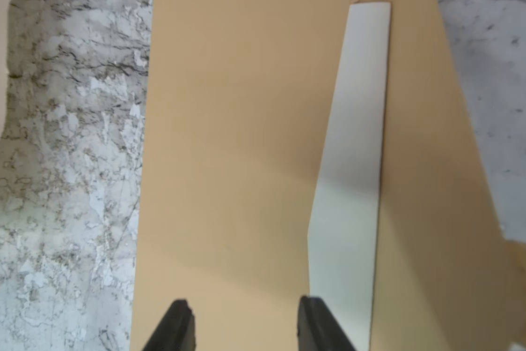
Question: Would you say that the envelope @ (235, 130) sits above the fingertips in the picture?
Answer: yes

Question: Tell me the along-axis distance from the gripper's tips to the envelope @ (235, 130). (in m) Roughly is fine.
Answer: 0.07 m

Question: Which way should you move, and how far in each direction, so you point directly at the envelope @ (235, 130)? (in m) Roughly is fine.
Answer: left 0.00 m, then up 0.03 m

